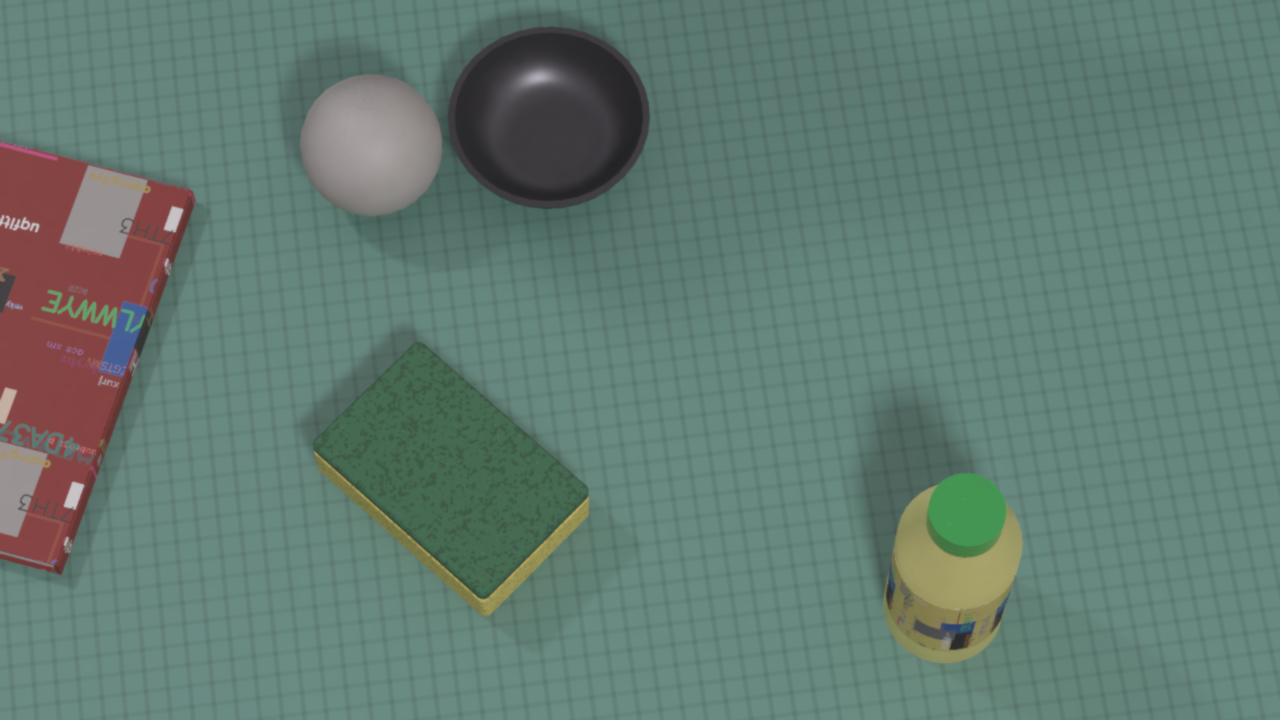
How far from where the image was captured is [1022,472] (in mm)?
1501

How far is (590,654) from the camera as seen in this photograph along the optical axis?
4.821 ft

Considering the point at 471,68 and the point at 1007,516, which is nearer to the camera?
the point at 1007,516

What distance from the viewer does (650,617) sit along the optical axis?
147.6cm

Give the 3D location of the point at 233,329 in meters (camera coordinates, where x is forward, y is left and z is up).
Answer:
(1.525, 0.174, 0.013)

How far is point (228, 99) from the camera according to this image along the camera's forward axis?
1.57 metres

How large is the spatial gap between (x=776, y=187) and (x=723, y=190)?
0.02 meters

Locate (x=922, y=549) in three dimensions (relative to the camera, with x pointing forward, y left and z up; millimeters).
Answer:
(1390, -110, -74)

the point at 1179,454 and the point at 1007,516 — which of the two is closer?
the point at 1007,516

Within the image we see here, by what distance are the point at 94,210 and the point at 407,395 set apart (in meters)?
0.17

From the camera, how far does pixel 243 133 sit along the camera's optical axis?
5.122 feet

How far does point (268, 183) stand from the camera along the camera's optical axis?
1.55 meters

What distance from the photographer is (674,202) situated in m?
1.55

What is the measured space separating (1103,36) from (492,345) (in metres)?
0.31

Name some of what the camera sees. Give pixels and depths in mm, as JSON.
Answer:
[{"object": "bottle", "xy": [952, 569], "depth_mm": 1386}, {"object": "bowl", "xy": [548, 117], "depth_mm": 1560}]

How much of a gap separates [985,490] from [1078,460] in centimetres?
13.8

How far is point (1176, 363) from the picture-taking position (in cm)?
152.1
